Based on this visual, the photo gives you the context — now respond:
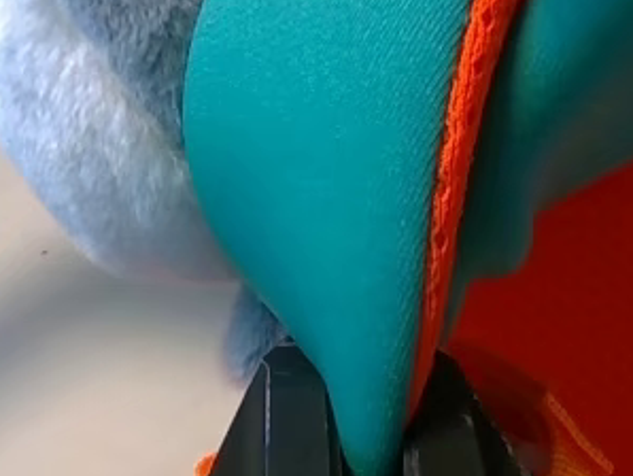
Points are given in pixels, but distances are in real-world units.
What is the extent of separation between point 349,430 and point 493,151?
3.6 centimetres

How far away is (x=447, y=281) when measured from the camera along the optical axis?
0.097 m

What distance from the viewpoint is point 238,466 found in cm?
9.1

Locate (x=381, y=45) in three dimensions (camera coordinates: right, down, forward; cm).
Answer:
(0.7, -2.1, 9.3)

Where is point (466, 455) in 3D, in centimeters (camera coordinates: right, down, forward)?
(1.7, 2.5, 9.3)

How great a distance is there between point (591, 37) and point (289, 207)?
1.49 inches

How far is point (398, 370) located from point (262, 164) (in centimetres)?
3.0

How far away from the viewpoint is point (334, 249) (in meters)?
0.099

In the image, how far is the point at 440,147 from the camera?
9.2cm

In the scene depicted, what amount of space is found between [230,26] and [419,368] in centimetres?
4.6

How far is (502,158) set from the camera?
98mm

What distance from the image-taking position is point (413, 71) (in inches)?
3.61

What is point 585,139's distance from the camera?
0.340 feet

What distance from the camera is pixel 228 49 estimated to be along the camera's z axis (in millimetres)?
103

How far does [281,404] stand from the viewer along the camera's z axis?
10.0cm

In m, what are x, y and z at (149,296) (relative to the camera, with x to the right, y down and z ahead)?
(-0.091, 0.032, 0.453)
